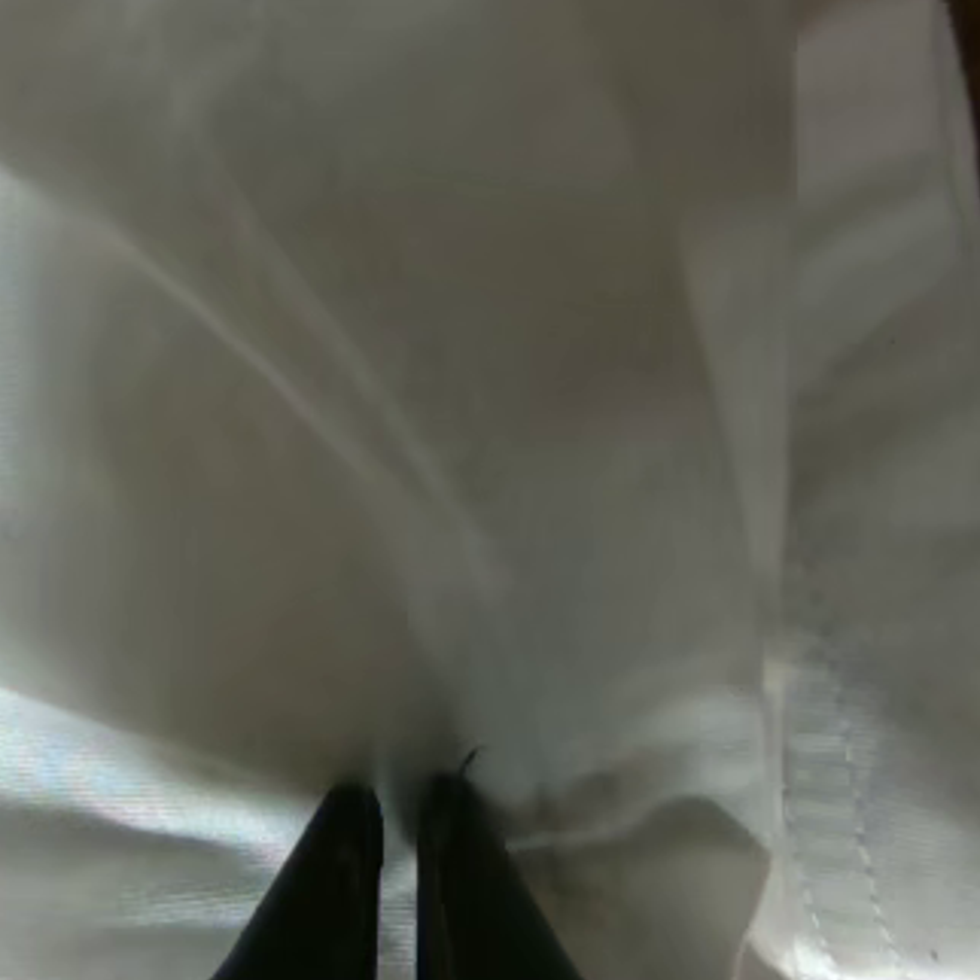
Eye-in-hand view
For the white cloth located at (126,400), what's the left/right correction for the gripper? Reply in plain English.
The side-to-side move that centers the gripper on the white cloth located at (126,400) is 2 cm to the left.
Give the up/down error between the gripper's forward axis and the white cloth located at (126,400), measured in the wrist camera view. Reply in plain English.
To bring the jaws onto the white cloth located at (126,400) vertically in the wrist view, the gripper should travel 4 cm up.
